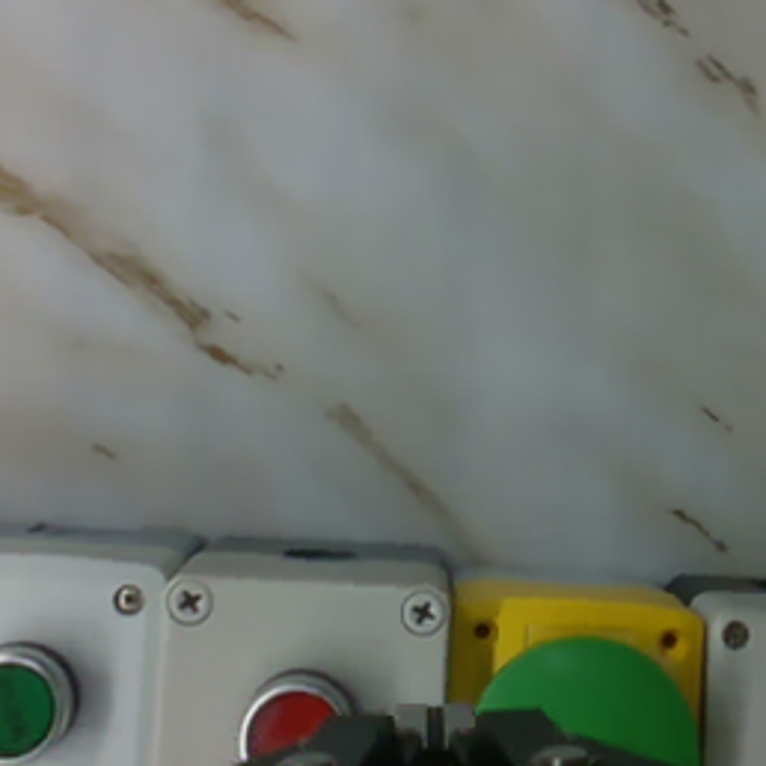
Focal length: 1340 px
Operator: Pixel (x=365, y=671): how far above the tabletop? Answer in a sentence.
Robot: Its height is 81 mm.
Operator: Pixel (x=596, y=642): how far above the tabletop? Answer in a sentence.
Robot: Its height is 80 mm.
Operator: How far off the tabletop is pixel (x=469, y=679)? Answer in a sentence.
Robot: Its height is 70 mm.
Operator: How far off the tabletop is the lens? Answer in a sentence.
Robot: The camera is at 428 mm.
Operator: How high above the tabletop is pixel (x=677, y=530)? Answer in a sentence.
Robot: It's 0 mm up.
